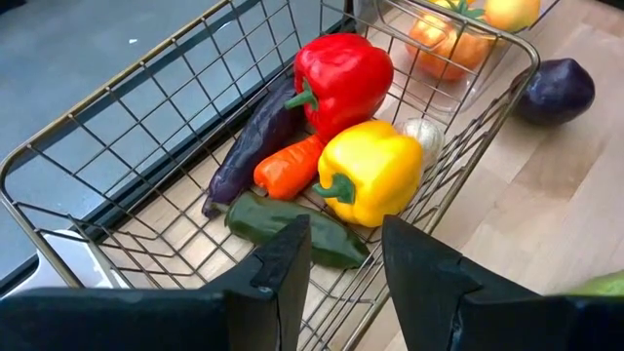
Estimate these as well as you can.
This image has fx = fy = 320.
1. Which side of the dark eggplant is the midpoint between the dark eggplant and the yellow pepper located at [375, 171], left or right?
right
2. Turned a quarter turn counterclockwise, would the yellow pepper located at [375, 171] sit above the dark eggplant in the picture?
yes
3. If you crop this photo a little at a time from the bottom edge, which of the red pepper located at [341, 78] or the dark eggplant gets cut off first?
the dark eggplant
